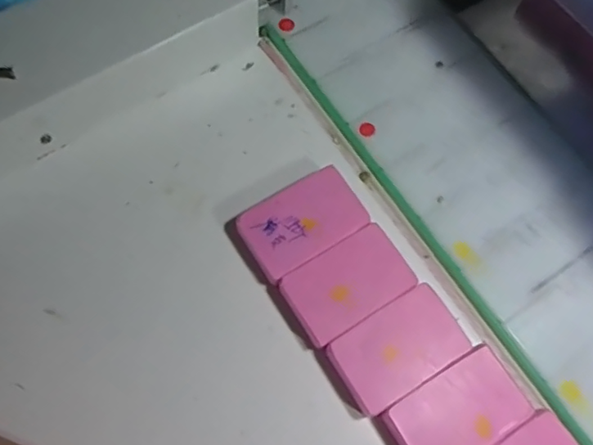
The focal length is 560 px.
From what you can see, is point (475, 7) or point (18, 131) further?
point (475, 7)

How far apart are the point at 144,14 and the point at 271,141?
107mm

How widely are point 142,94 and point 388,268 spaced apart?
189 millimetres

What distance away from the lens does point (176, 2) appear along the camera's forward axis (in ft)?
1.13

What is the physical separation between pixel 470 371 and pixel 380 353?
0.05 meters

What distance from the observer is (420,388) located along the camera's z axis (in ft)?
0.96

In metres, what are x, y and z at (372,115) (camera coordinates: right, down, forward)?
(0.049, -0.069, 0.361)

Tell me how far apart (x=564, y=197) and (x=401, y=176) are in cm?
10.3

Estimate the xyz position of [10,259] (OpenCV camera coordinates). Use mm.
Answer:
(-167, 22, 327)

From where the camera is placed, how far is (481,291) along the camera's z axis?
0.33 m

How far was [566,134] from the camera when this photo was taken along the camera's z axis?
0.37 meters

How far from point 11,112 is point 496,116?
295 mm

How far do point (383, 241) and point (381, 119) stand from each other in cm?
8.7

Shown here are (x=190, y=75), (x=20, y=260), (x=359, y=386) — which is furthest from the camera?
(x=190, y=75)

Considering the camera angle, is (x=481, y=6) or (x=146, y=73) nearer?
(x=146, y=73)

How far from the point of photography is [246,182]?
346mm

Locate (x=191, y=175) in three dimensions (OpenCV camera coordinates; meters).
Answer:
(-0.065, -0.029, 0.347)

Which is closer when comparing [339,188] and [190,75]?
[339,188]

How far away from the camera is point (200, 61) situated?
0.37m

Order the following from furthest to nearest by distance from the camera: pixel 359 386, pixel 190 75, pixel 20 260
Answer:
1. pixel 190 75
2. pixel 20 260
3. pixel 359 386

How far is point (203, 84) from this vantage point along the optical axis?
373mm

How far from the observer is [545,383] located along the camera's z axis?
30.6 centimetres

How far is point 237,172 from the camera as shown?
1.139ft
